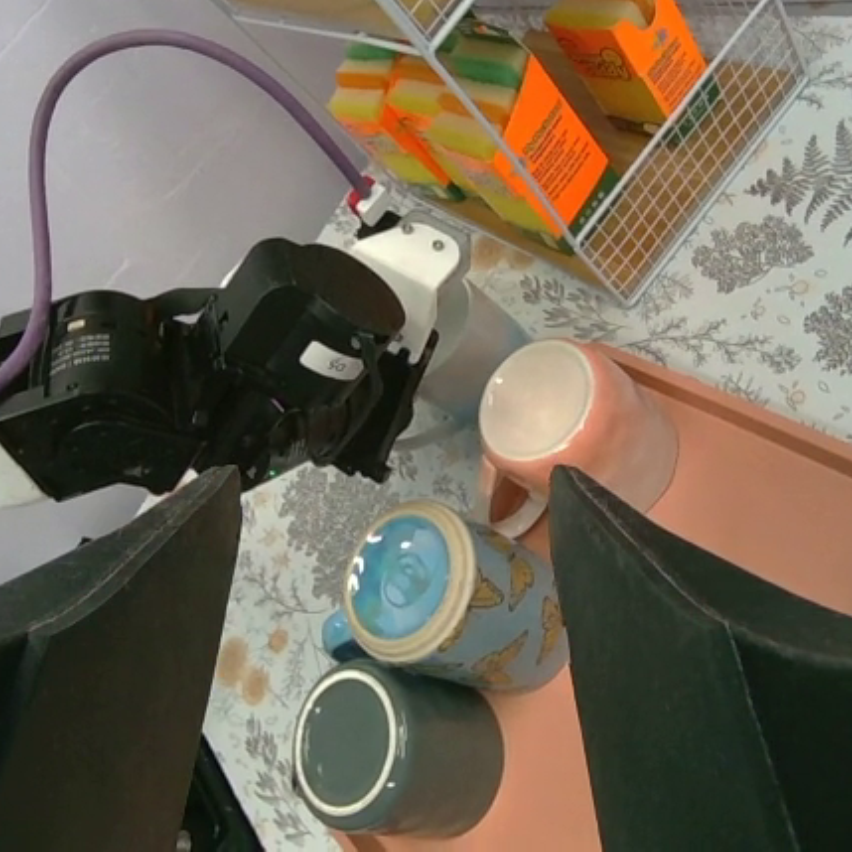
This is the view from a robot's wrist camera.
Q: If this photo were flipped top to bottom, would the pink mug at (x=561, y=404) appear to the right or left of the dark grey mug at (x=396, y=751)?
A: right
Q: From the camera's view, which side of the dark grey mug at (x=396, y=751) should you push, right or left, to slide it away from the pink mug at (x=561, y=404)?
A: right
